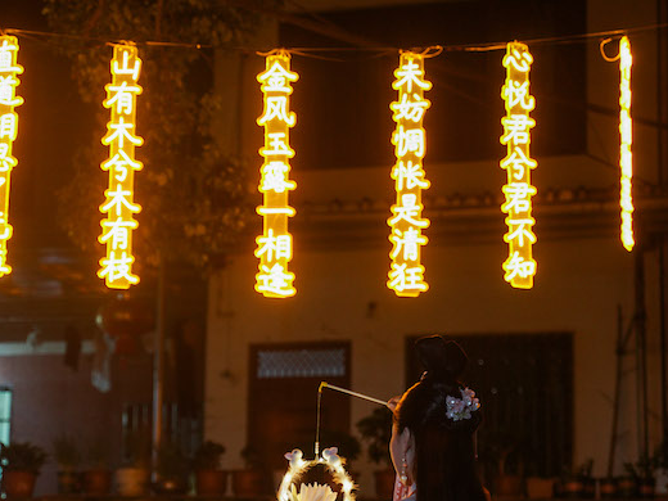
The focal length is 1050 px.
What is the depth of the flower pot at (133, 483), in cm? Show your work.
Endpoints: (113, 480), (148, 480)
Real size: about 28.9 cm
Size in the image = 148 - 113 = 35 px
Distance from the camera = focal length * real size / size in the image = 1050 * 28.9 / 35 = 867.0 cm
